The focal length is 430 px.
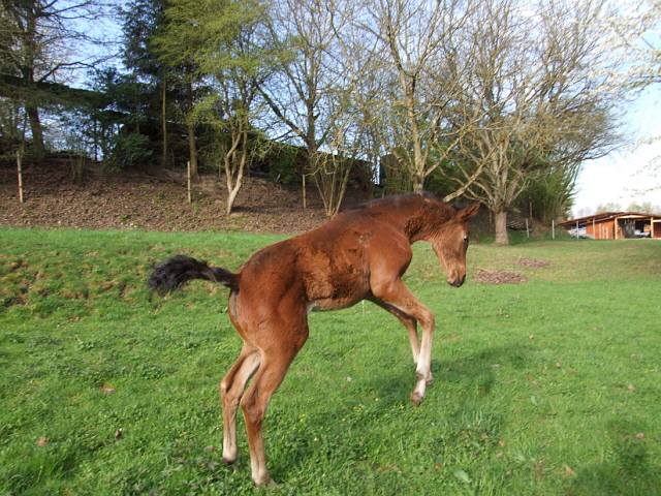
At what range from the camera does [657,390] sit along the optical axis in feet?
17.9

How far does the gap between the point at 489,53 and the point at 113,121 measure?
2117 cm

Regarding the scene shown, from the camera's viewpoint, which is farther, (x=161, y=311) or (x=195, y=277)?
(x=161, y=311)

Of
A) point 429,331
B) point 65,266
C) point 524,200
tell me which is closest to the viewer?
point 429,331

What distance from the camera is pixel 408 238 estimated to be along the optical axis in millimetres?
4754

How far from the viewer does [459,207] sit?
17.0 feet

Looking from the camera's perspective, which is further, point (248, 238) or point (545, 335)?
point (248, 238)

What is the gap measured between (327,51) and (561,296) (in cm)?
1727

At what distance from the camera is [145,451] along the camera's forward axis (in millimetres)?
3865

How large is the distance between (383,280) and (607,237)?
5688cm

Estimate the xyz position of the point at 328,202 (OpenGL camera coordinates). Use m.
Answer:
(-0.10, 3.09, -28.66)

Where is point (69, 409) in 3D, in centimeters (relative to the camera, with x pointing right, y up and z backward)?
(-278, -172, -455)

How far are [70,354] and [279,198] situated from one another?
2369 cm

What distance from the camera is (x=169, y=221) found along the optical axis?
71.6ft

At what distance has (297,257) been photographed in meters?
3.93

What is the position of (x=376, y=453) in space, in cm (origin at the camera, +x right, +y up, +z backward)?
(43, -190, -395)

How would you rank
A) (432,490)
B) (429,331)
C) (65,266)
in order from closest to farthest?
(432,490) → (429,331) → (65,266)

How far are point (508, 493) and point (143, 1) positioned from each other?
104ft

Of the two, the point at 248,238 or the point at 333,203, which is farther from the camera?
the point at 333,203

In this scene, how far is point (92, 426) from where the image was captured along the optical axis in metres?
4.25

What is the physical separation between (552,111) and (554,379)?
66.1ft

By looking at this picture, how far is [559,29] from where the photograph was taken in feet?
74.3

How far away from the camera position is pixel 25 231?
45.1 feet
